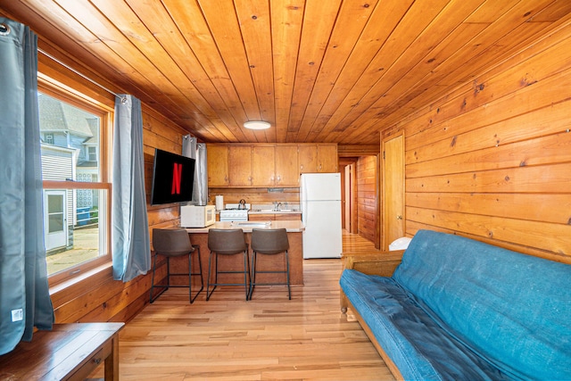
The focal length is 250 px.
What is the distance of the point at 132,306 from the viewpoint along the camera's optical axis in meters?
2.66

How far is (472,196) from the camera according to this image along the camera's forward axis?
2229 millimetres

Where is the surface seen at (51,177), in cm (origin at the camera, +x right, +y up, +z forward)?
(-172, 10, 185)

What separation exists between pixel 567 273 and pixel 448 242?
34.2 inches

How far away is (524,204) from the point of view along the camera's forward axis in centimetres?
177

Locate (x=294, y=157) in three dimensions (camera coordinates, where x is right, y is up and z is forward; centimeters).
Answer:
(20, 70, 534)

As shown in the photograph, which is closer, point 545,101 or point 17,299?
point 17,299

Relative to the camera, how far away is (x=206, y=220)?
3557mm

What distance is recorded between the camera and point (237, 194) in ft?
18.5

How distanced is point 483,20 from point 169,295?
392 centimetres

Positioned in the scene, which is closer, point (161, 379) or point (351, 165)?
point (161, 379)

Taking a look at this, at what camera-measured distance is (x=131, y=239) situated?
238 centimetres

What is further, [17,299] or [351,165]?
[351,165]

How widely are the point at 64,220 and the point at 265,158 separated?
370cm

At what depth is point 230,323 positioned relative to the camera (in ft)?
8.34

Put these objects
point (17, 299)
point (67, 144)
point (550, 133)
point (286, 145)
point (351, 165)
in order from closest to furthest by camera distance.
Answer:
point (17, 299) → point (550, 133) → point (67, 144) → point (286, 145) → point (351, 165)

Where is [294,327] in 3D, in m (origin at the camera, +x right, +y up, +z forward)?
(0.09, -1.34, 2.45)

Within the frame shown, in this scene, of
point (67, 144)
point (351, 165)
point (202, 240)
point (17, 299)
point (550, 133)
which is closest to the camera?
point (17, 299)

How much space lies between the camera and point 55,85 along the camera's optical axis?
5.98 ft

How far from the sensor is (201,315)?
8.89 ft

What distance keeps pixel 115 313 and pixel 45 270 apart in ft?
3.57

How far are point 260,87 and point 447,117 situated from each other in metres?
1.91

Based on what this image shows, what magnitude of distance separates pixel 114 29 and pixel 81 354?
1.82m
